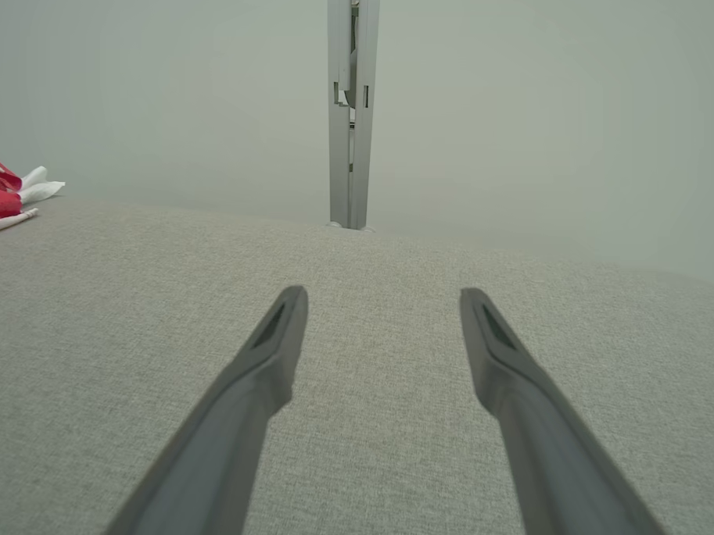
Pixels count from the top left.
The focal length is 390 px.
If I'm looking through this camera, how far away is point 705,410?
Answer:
24.6 cm
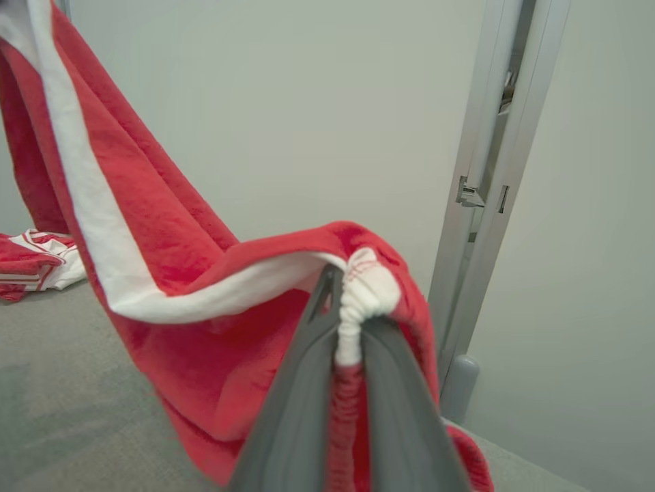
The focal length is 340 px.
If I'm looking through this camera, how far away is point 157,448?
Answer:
21.4 cm
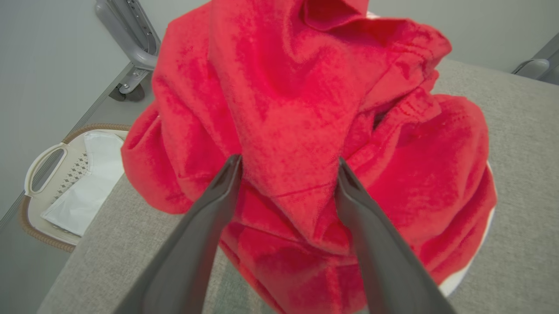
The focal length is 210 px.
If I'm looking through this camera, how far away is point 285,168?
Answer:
8.7 cm
